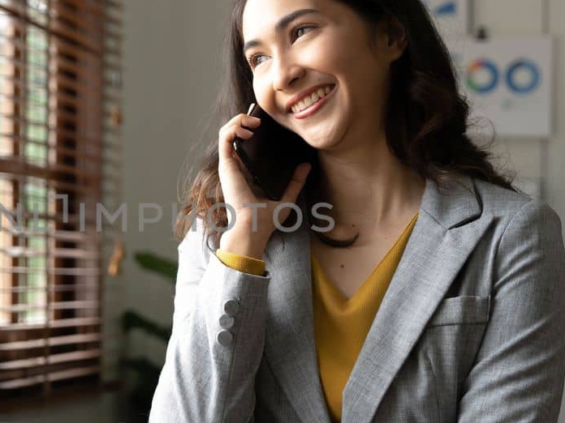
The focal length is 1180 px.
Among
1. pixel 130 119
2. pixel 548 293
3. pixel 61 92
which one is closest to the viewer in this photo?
pixel 548 293

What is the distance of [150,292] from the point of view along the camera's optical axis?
3.72m

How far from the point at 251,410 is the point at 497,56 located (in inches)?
111

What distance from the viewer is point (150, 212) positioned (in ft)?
12.4

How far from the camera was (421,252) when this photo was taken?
1180 mm

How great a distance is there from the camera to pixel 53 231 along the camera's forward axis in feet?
9.39

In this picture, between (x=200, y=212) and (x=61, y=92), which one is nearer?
(x=200, y=212)

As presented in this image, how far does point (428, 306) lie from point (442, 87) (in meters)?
0.25

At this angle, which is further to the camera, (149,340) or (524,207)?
(149,340)

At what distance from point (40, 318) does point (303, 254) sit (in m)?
1.75

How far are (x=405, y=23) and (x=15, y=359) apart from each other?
161 centimetres

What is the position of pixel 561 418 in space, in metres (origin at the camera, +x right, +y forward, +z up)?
(0.85, 3.73, -0.64)

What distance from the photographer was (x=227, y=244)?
1.20 meters

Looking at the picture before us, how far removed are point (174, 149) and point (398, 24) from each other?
8.66 ft

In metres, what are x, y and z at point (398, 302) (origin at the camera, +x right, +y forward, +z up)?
(0.11, 1.16, -0.09)

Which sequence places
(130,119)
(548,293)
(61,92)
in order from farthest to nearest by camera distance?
(130,119) → (61,92) → (548,293)

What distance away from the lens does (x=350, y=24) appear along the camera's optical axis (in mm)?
1212

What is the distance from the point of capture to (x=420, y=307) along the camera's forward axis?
1148mm

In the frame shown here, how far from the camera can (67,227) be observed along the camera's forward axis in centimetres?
306

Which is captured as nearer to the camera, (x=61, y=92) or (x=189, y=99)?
(x=61, y=92)

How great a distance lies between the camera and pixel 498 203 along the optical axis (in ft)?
3.96

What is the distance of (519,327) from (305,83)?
32cm

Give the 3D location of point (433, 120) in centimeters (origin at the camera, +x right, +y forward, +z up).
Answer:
(15, 124, 9)
